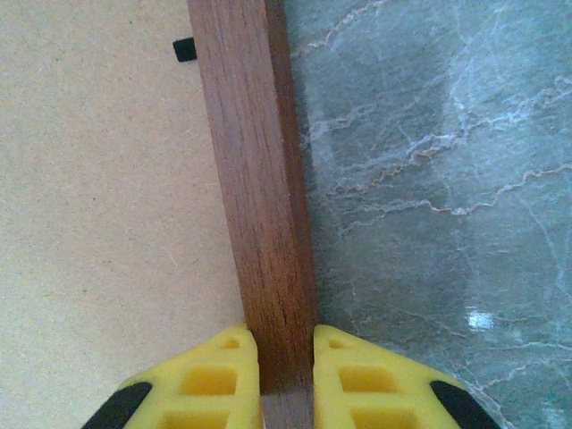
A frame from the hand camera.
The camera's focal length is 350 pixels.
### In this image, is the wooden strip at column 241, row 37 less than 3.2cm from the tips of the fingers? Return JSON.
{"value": false}

